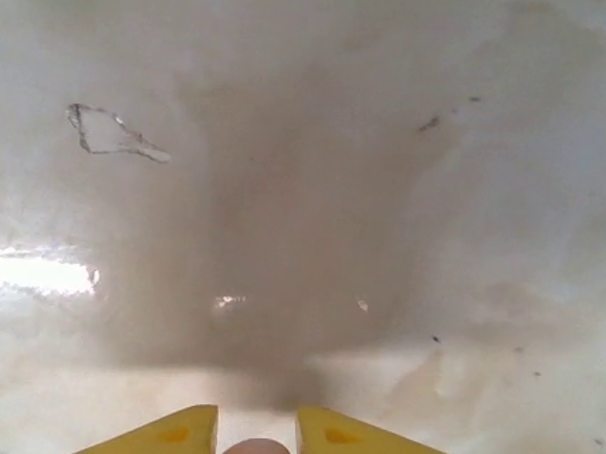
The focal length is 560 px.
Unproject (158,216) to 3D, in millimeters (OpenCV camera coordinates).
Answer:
(-24, -2, 91)

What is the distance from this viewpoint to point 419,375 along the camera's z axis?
0.369ft

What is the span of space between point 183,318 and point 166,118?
36 mm

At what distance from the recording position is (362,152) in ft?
0.302

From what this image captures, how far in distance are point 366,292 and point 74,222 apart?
0.172 feet

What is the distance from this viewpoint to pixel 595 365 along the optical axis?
0.118 meters

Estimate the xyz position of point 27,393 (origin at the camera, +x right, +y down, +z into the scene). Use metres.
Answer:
(-0.052, 0.031, 0.100)

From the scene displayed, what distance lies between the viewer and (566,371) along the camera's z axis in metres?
0.118

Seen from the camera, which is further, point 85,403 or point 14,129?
point 85,403

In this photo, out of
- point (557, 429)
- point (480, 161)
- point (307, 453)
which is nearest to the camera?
point (307, 453)

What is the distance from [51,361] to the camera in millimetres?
98

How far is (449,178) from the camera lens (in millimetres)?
96

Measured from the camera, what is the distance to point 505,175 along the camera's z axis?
0.098m

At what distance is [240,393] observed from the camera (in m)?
0.108

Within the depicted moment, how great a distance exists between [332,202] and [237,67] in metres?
0.027

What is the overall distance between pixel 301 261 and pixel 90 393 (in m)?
0.047

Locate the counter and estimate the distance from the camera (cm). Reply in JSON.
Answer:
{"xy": [369, 233], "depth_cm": 9.8}

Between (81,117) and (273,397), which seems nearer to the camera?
(81,117)
